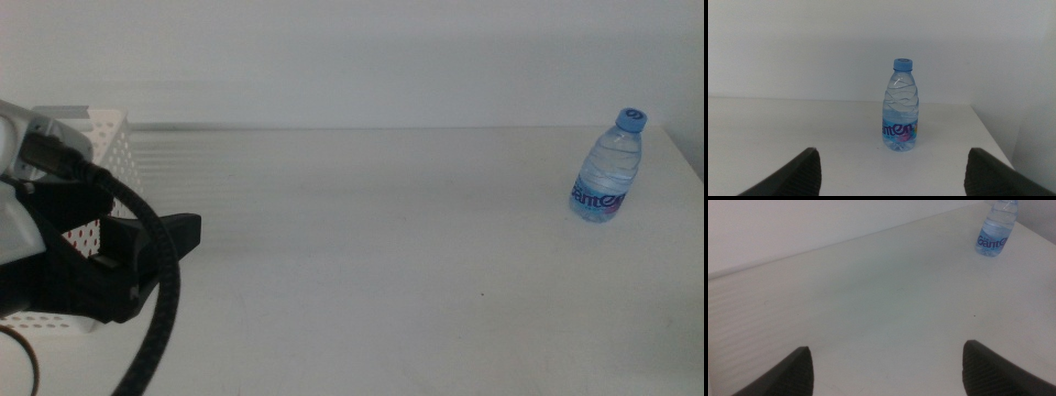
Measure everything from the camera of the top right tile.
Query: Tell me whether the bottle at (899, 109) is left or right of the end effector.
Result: right
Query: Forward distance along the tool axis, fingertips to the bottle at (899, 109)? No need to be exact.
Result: about 30 centimeters
